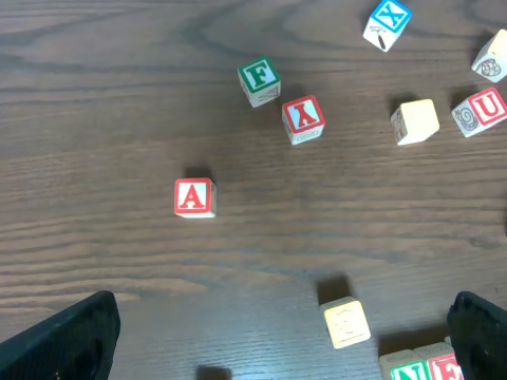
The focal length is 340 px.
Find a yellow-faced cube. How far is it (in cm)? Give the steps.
Pixel: (343, 310)
Edges: (339, 300), (353, 343)
Size in pixels = √((353 − 339)² + (343 − 300)²) = 45 px
True size ≈ 3.4 cm
Depth = focal length × true size / size in pixels = 340 × 3.4 / 45 = 25.7 cm
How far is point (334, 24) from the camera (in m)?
0.357
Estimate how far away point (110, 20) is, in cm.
35.5
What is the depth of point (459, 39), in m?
0.355
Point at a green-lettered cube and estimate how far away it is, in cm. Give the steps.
Pixel: (259, 75)
Edges: (250, 61), (270, 100)
Size in pixels = √((270 − 250)² + (100 − 61)²) = 44 px
True size ≈ 4.0 cm
Depth = focal length × true size / size in pixels = 340 × 4.0 / 44 = 30.9 cm
